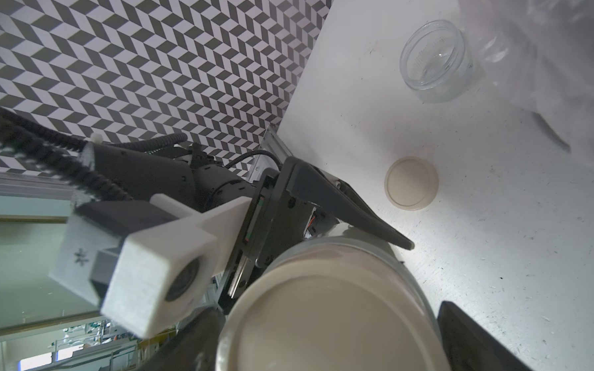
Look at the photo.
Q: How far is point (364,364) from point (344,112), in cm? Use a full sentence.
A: From point (364,364) to point (344,112) it is 44.8 centimeters.
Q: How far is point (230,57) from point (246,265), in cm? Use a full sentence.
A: From point (230,57) to point (246,265) it is 53.6 centimeters.
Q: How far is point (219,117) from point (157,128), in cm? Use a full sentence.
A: From point (219,117) to point (157,128) it is 14.7 centimeters.
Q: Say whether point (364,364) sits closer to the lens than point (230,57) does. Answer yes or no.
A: Yes
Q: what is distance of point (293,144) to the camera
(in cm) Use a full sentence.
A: From the lens, point (293,144) is about 57.2 centimeters away.
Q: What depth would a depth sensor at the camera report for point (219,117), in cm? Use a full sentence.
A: The distance between the lens and point (219,117) is 61.7 centimeters.
